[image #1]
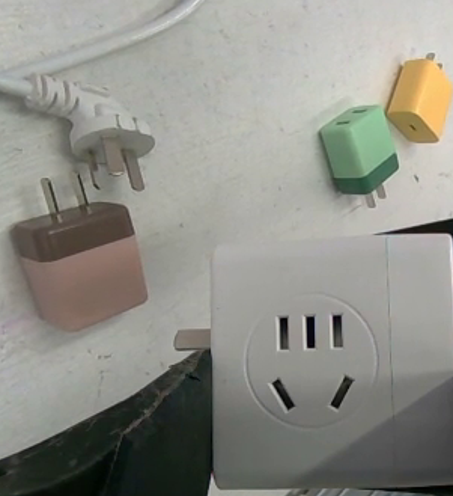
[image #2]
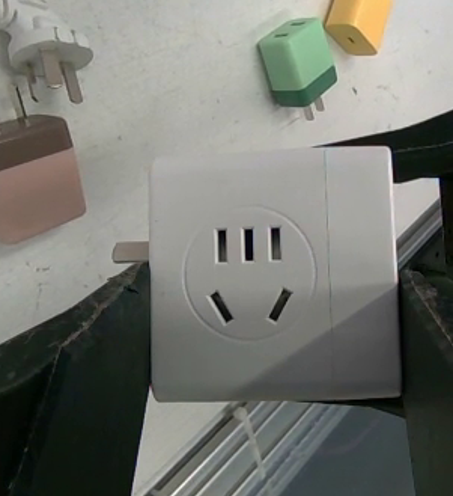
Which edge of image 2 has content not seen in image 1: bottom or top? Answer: bottom
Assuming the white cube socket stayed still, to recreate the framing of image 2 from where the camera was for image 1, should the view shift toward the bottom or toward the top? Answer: toward the bottom
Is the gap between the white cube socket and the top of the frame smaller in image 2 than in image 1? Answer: yes
